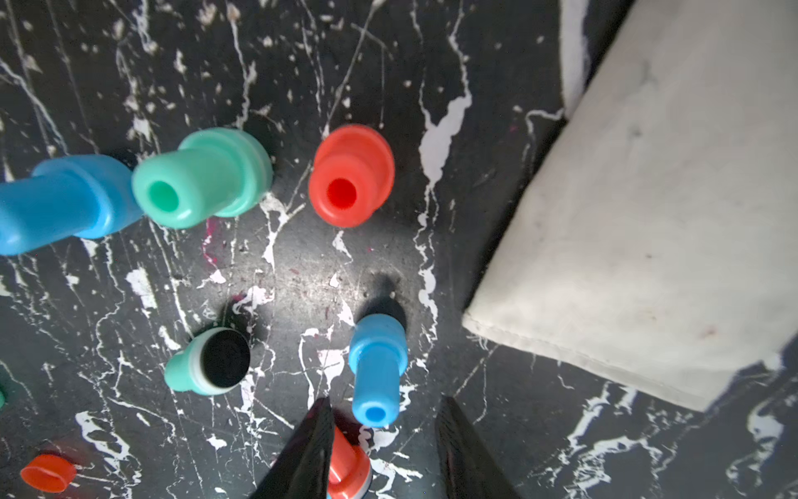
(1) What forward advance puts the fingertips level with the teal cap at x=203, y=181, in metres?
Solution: 0.011 m
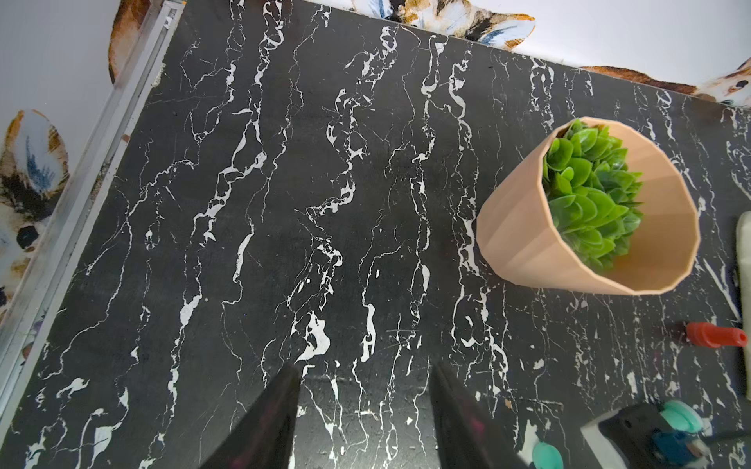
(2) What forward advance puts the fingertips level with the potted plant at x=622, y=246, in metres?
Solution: 0.118 m
